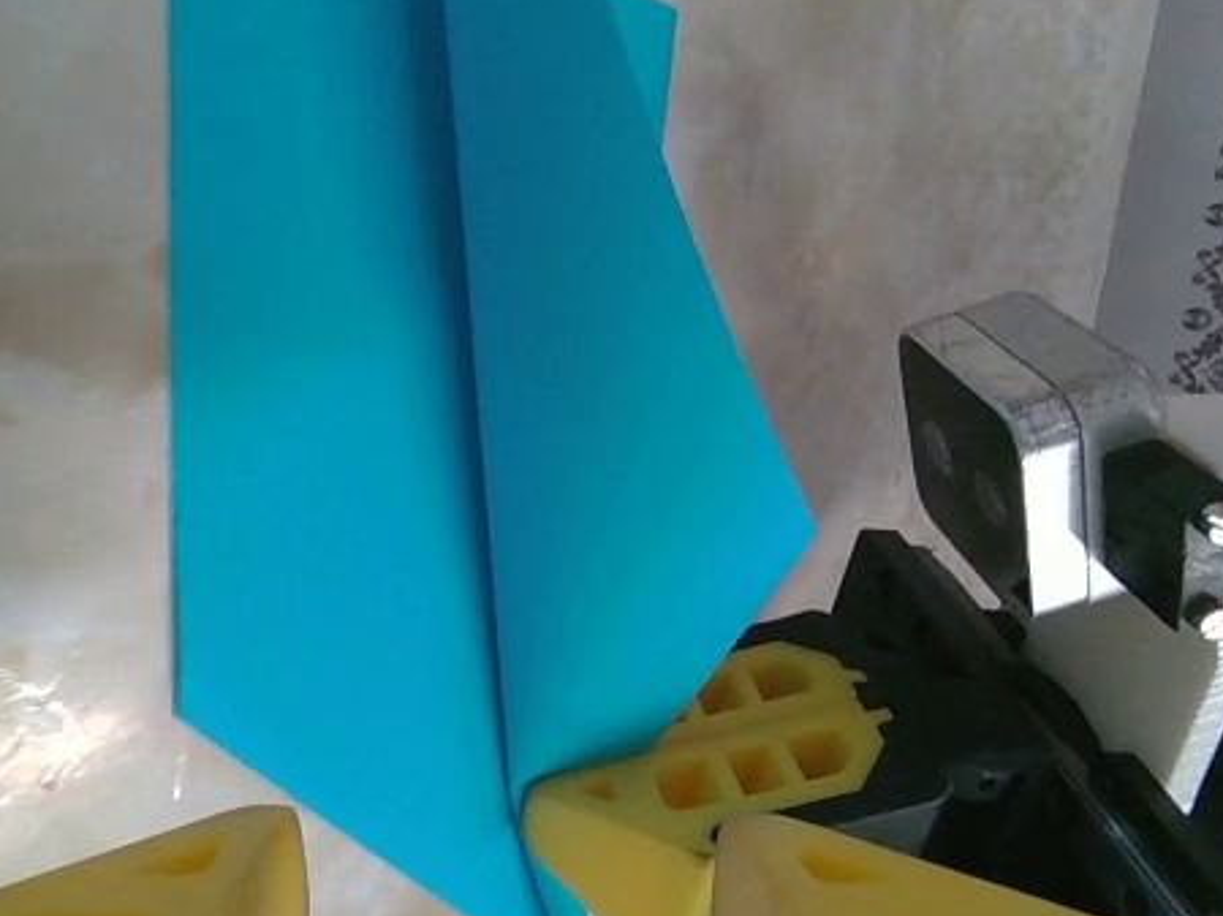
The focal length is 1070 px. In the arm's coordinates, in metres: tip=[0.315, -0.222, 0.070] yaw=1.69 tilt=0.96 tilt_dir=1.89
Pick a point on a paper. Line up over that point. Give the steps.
Paper: at (384, 438)
Going straight down, the gripper lands at: (127, 687)
Error right in the picture ≈ 0.043 m
Error up in the picture ≈ 0.021 m
Picture right, in the arm's axes = (cos(yaw), sin(yaw)) = (cos(1.69), sin(1.69)) = (-0.119, 0.993)
Picture up, in the arm's axes = (-sin(yaw), cos(yaw)) = (-0.993, -0.119)
Move = error right × picture right + error up × picture up = 0.043 × (-0.119, 0.993) + 0.021 × (-0.993, -0.119) = (-0.026, 0.040) m
Target = tip + move = (0.315, -0.222) + (-0.026, 0.040) = (0.289, -0.182) m
Distance to move = √((-0.026)² + 0.040²) = 0.048 m
Lined up before the move (within 0.02 m)? 0.048 ≥ 0.02, so no
